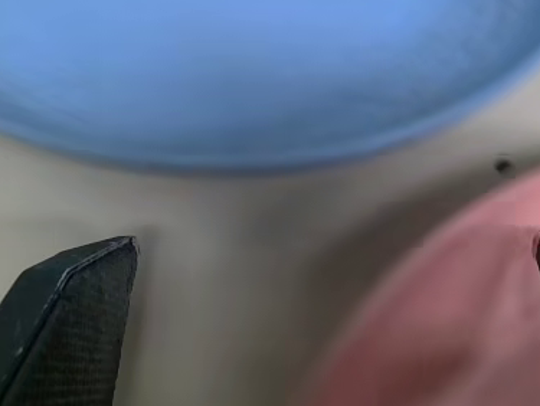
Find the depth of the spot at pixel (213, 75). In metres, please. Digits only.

0.131

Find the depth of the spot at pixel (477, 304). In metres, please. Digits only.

0.103

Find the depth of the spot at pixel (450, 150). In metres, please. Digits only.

0.123

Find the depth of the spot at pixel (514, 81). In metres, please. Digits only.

0.120

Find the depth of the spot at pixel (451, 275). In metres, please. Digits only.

0.102

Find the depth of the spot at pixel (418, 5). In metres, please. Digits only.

0.147

